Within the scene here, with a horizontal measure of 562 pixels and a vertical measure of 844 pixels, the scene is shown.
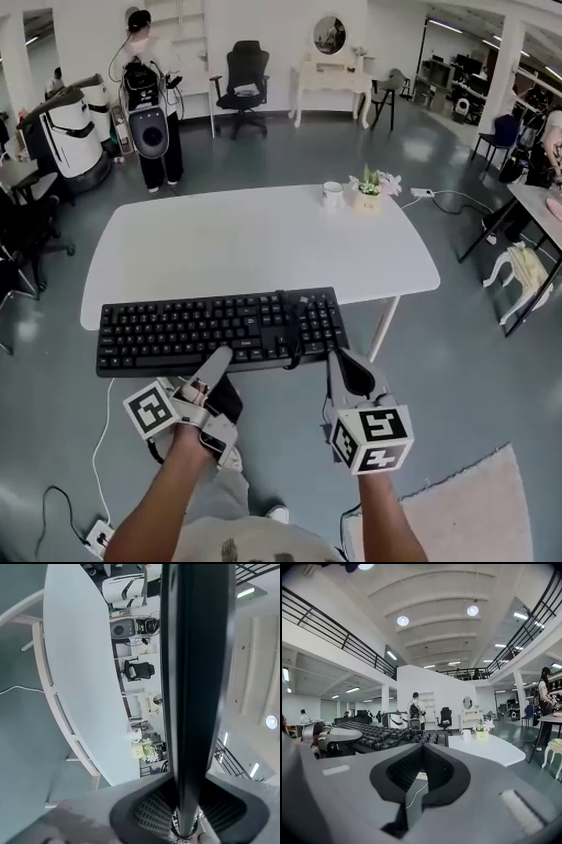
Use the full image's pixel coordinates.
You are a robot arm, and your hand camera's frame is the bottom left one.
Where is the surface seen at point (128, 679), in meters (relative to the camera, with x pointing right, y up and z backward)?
(-0.337, 0.679, -3.289)

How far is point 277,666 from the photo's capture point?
2.509 meters

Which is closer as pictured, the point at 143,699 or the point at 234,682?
the point at 143,699

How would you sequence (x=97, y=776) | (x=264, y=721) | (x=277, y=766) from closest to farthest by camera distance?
(x=97, y=776), (x=277, y=766), (x=264, y=721)

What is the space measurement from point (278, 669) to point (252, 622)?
2.714m

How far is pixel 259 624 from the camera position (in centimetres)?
287.9

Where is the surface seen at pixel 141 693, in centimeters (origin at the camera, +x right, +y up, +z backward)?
(5.1, 30.9, -355.7)

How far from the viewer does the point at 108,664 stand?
2.297 feet

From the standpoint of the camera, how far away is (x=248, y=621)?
3393mm

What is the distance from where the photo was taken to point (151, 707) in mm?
4009

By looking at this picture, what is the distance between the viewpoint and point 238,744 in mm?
4673

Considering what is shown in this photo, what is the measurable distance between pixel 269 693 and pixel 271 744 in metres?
2.534

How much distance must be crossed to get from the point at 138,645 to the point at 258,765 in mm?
7379

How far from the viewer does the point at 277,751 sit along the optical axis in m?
2.492

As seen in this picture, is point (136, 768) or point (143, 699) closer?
point (136, 768)

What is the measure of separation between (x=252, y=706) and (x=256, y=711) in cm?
37.6

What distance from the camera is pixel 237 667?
4806mm

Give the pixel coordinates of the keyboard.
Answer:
(195, 667)
